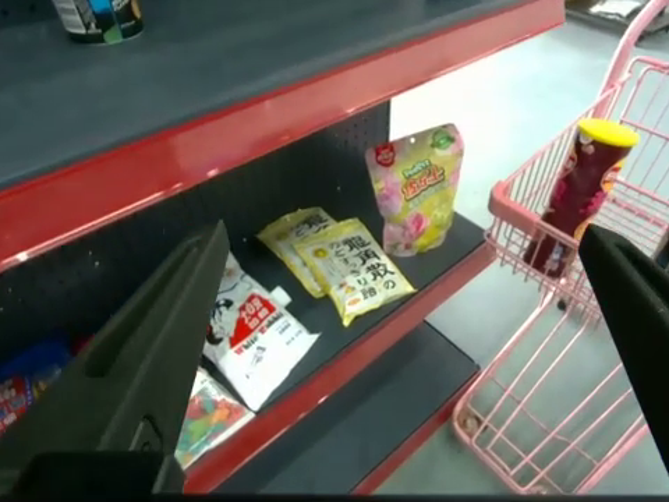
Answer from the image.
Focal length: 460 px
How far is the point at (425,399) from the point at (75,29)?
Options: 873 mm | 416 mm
873 mm

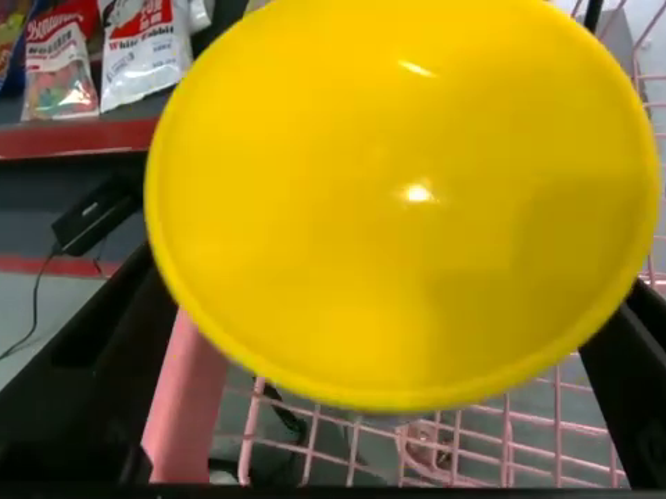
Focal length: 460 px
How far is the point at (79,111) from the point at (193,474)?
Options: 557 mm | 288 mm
557 mm

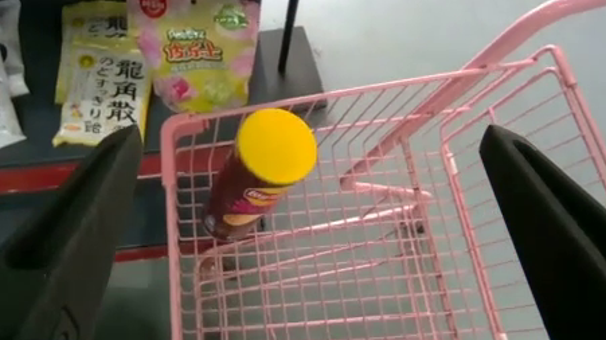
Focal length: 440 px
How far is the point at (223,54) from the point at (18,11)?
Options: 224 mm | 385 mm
385 mm

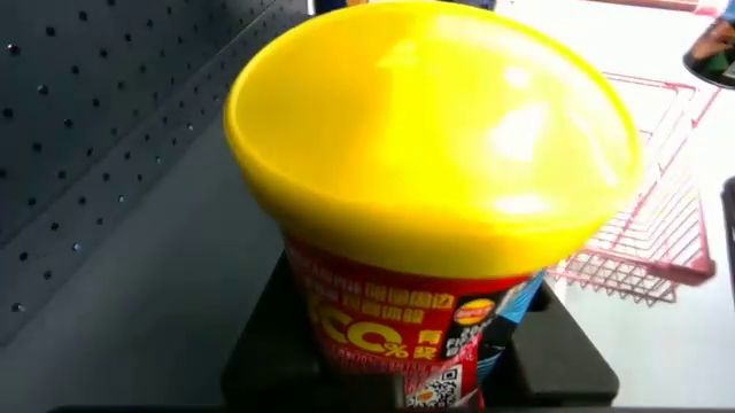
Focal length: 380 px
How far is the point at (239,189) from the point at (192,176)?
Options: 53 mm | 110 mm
53 mm

